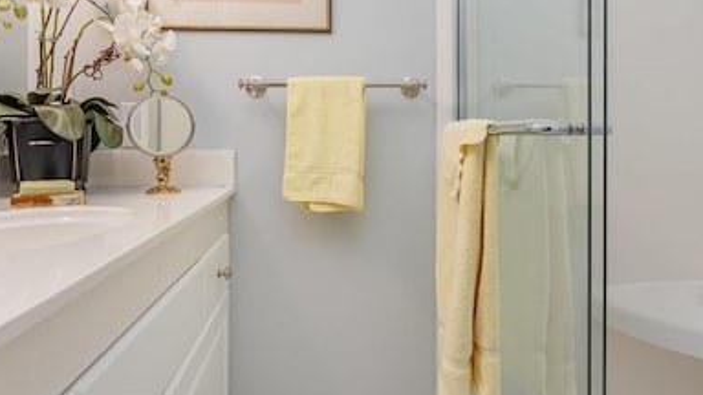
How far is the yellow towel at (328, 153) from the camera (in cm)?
135.8
